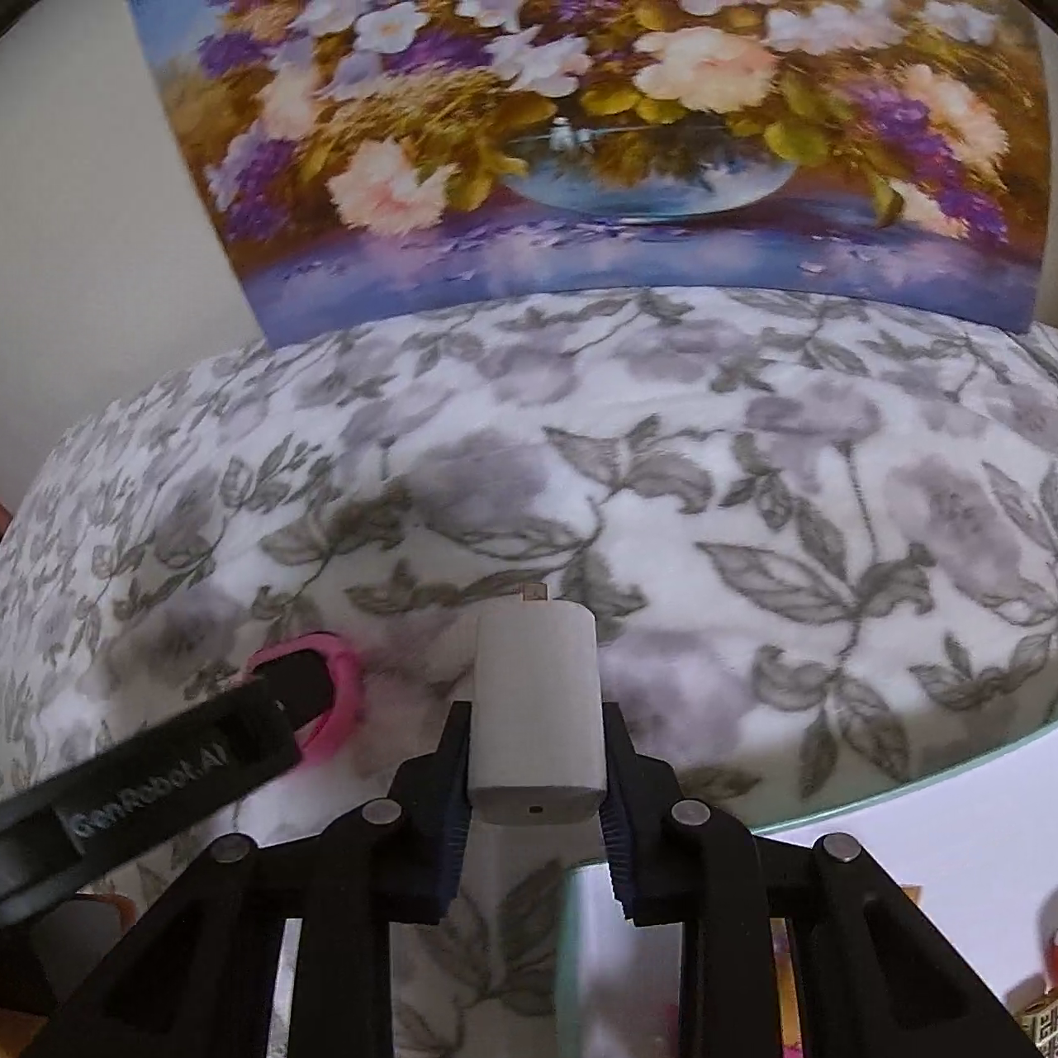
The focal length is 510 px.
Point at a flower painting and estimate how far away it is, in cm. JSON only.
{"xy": [602, 149], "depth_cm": 20.2}
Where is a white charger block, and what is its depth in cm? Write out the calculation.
Location: (534, 712)
Edges: (472, 712), (602, 699)
Apparent size = sqrt((602 - 472)**2 + (712 - 699)**2) = 131 px
Actual size ~ 2.6 cm
Depth = focal length * actual size / apparent size = 510 * 2.6 / 131 = 10.1 cm
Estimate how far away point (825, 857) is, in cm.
6.1
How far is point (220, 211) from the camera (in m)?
0.247
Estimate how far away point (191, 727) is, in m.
0.079
